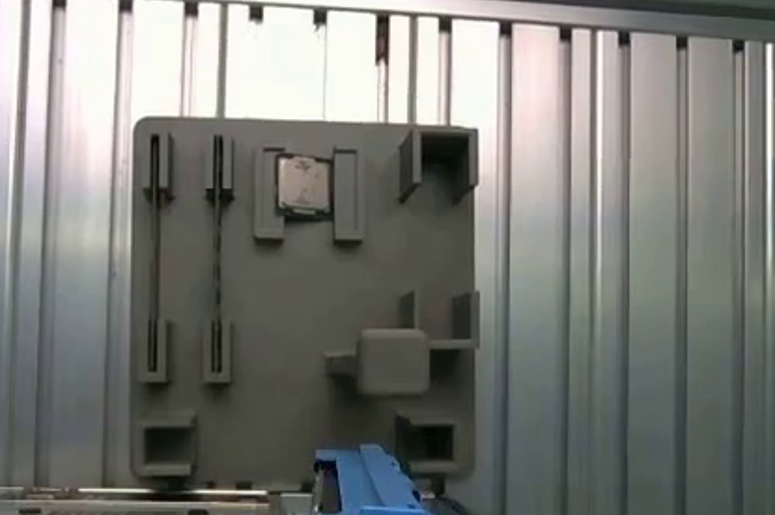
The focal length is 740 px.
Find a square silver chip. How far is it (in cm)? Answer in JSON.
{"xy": [303, 178], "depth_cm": 44.0}
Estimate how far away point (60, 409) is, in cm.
44.1
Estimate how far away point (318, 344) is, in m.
0.445
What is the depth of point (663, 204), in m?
0.481
